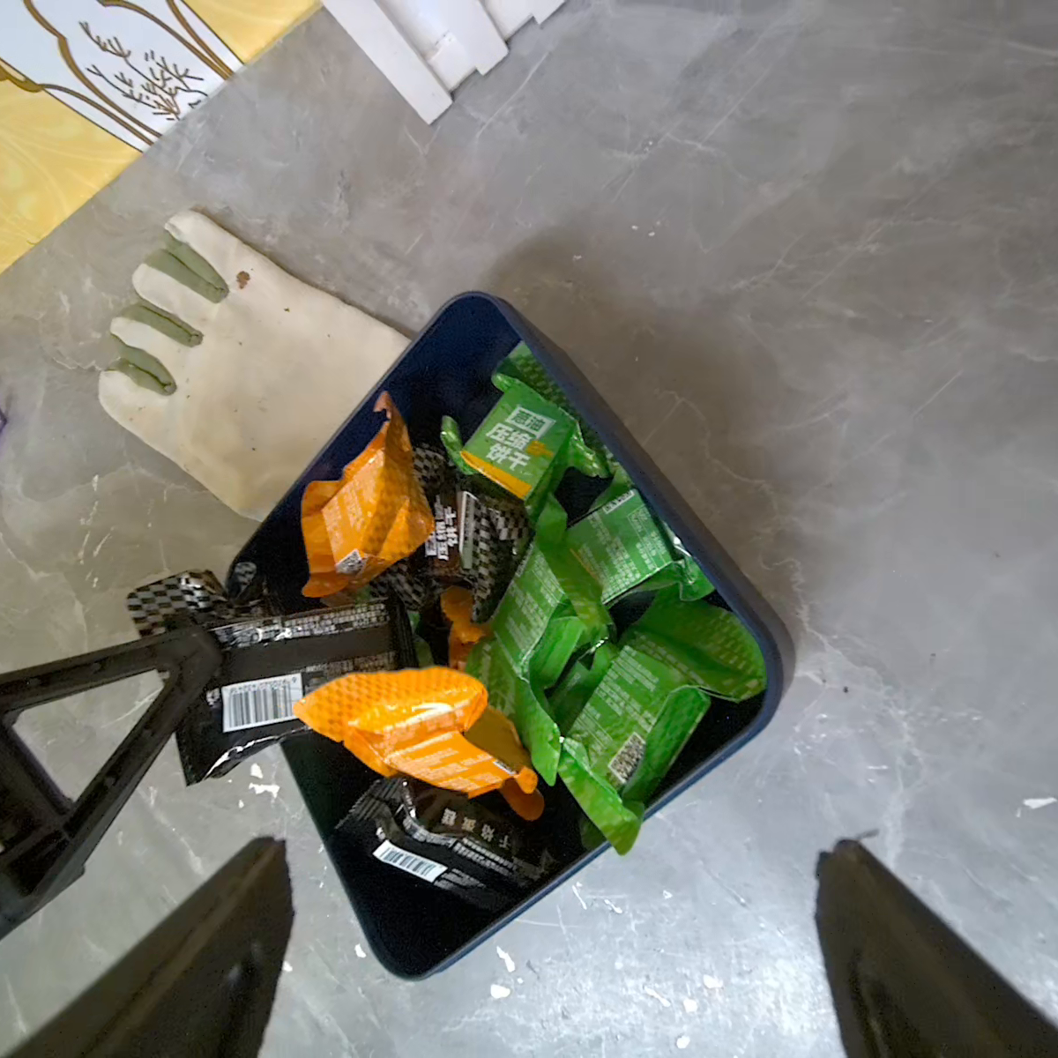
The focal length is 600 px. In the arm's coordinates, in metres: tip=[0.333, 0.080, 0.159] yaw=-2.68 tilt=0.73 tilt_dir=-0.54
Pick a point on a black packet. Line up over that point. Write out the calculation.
Black packet: pixel (421, 828)
Going straight down, the gripper lands at: (689, 742)
Offset right in the picture ≈ -0.096 m
Offset up in the picture ≈ -0.035 m
Picture right, in the arm's axes = (cos(yaw), sin(yaw)) = (cos(-2.68), sin(-2.68)) = (-0.895, -0.445)
Picture up, in the arm's axes = (-sin(yaw), cos(yaw)) = (0.445, -0.895)
Move = offset right × picture right + offset up × picture up = -0.096 × (-0.895, -0.445) + (-0.035) × (0.445, -0.895) = (0.070, 0.074) m
New position = tip + move = (0.333, 0.080) + (0.070, 0.074) = (0.403, 0.154) m
Length of the move = √(0.070² + 0.074²) = 0.102 m
Lined up before the move (within 0.02 m)? 0.102 ≥ 0.02, so no
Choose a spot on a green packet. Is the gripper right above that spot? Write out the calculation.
Green packet: pixel (692, 655)
Going straight down, the gripper lands at: (689, 742)
Offset right in the picture ≈ -0.001 m
Offset up in the picture ≈ 0.025 m
Picture right, in the arm's axes = (cos(yaw), sin(yaw)) = (cos(-2.68), sin(-2.68)) = (-0.895, -0.445)
Picture up, in the arm's axes = (-sin(yaw), cos(yaw)) = (0.445, -0.895)
Move = offset right × picture right + offset up × picture up = -0.001 × (-0.895, -0.445) + 0.025 × (0.445, -0.895) = (0.012, -0.022) m
New position = tip + move = (0.333, 0.080) + (0.012, -0.022) = (0.345, 0.058) m
Length of the move = √(0.012² + (-0.022)²) = 0.025 m
Lined up (within 0.02 m)? 0.025 ≥ 0.02, so no
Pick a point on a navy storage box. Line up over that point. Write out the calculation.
Navy storage box: pixel (421, 927)
Going straight down, the gripper lands at: (689, 742)
Offset right in the picture ≈ -0.107 m
Offset up in the picture ≈ -0.075 m
Picture right, in the arm's axes = (cos(yaw), sin(yaw)) = (cos(-2.68), sin(-2.68)) = (-0.895, -0.445)
Picture up, in the arm's axes = (-sin(yaw), cos(yaw)) = (0.445, -0.895)
Move = offset right × picture right + offset up × picture up = -0.107 × (-0.895, -0.445) + (-0.075) × (0.445, -0.895) = (0.062, 0.115) m
New position = tip + move = (0.333, 0.080) + (0.062, 0.115) = (0.395, 0.195) m
Length of the move = √(0.062² + 0.115²) = 0.131 m
Lined up before the move (within 0.02 m)? 0.131 ≥ 0.02, so no
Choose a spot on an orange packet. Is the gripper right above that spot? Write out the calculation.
Orange packet: pixel (368, 519)
Going straight down, the gripper lands at: (689, 742)
Offset right in the picture ≈ -0.123 m
Offset up in the picture ≈ 0.074 m
Picture right, in the arm's axes = (cos(yaw), sin(yaw)) = (cos(-2.68), sin(-2.68)) = (-0.895, -0.445)
Picture up, in the arm's axes = (-sin(yaw), cos(yaw)) = (0.445, -0.895)
Move = offset right × picture right + offset up × picture up = -0.123 × (-0.895, -0.445) + 0.074 × (0.445, -0.895) = (0.143, -0.011) m
New position = tip + move = (0.333, 0.080) + (0.143, -0.011) = (0.476, 0.069) m
Length of the move = √(0.143² + (-0.011)²) = 0.143 m
Lined up (within 0.02 m)? 0.143 ≥ 0.02, so no
